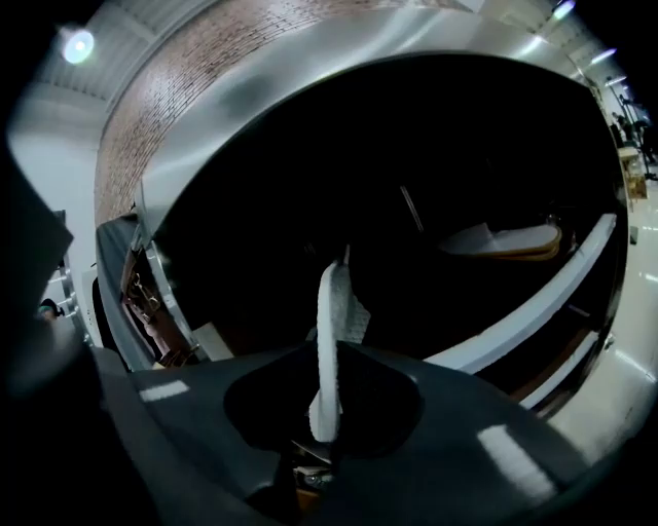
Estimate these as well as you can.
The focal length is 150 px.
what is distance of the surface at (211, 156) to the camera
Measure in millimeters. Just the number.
67
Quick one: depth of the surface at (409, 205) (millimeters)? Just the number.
427
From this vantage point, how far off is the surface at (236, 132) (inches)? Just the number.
2.4
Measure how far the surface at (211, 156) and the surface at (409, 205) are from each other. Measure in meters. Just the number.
0.488
